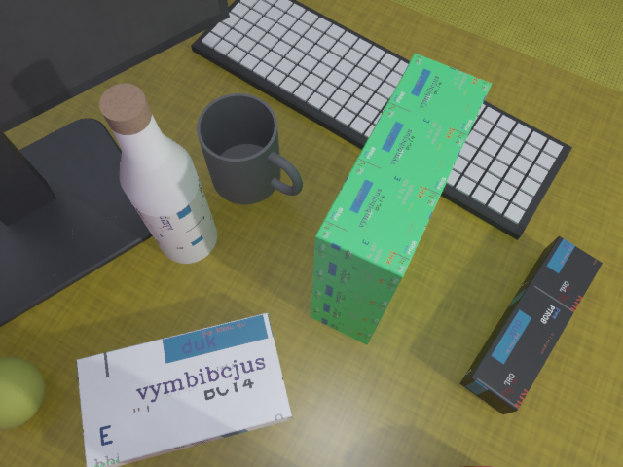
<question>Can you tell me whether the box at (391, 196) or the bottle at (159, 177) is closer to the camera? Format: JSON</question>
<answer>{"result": "box"}</answer>
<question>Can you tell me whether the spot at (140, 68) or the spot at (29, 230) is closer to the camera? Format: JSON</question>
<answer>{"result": "spot at (29, 230)"}</answer>
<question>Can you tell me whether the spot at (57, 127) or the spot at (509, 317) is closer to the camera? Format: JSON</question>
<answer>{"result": "spot at (509, 317)"}</answer>
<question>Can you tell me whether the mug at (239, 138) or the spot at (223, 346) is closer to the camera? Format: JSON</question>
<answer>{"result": "spot at (223, 346)"}</answer>
